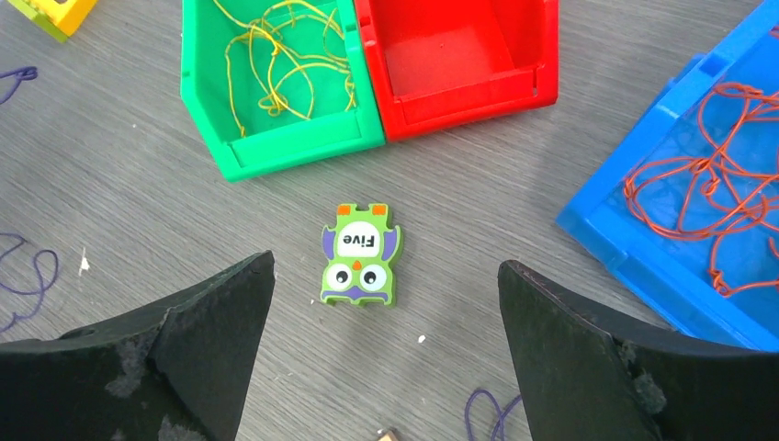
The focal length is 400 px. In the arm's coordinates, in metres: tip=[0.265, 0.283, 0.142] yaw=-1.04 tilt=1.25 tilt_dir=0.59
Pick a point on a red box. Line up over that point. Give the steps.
Red box: at (461, 55)
Where the gripper would land: (419, 313)
Gap right in the picture ≈ 0.039 m
Gap up in the picture ≈ 0.204 m
Picture right, in the arm's axes = (cos(yaw), sin(yaw)) = (cos(-1.04), sin(-1.04)) = (0.506, -0.862)
Picture up, in the arm's axes = (-sin(yaw), cos(yaw)) = (0.862, 0.506)
Move = gap right * picture right + gap up * picture up = 0.039 * (0.506, -0.862) + 0.204 * (0.862, 0.506) = (0.196, 0.070) m
New position = tip + move = (0.265, 0.283) + (0.196, 0.070) = (0.461, 0.353) m
Distance to move = sqrt(0.196^2 + 0.070^2) = 0.208 m
Lined up to begin with (within 0.02 m)? 0.208 >= 0.02, so no
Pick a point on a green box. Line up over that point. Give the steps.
Green box: at (287, 141)
Where the gripper would land: (419, 313)
Gap right in the picture ≈ -0.086 m
Gap up in the picture ≈ 0.113 m
Picture right, in the arm's axes = (cos(yaw), sin(yaw)) = (cos(-1.04), sin(-1.04)) = (0.506, -0.862)
Picture up, in the arm's axes = (-sin(yaw), cos(yaw)) = (0.862, 0.506)
Move = gap right * picture right + gap up * picture up = -0.086 * (0.506, -0.862) + 0.113 * (0.862, 0.506) = (0.054, 0.131) m
New position = tip + move = (0.265, 0.283) + (0.054, 0.131) = (0.319, 0.414) m
Distance to move = sqrt(0.054^2 + 0.131^2) = 0.142 m
Lined up to begin with (within 0.02 m)? 0.142 >= 0.02, so no
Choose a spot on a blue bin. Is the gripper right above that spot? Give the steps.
Blue bin: at (658, 265)
Where the gripper would land: (419, 313)
Gap right in the picture ≈ 0.129 m
Gap up in the picture ≈ 0.014 m
Picture right, in the arm's axes = (cos(yaw), sin(yaw)) = (cos(-1.04), sin(-1.04)) = (0.506, -0.862)
Picture up, in the arm's axes = (-sin(yaw), cos(yaw)) = (0.862, 0.506)
Move = gap right * picture right + gap up * picture up = 0.129 * (0.506, -0.862) + 0.014 * (0.862, 0.506) = (0.077, -0.104) m
New position = tip + move = (0.265, 0.283) + (0.077, -0.104) = (0.342, 0.179) m
Distance to move = sqrt(0.077^2 + (-0.104)^2) = 0.129 m
Lined up (within 0.02 m)? 0.129 >= 0.02, so no
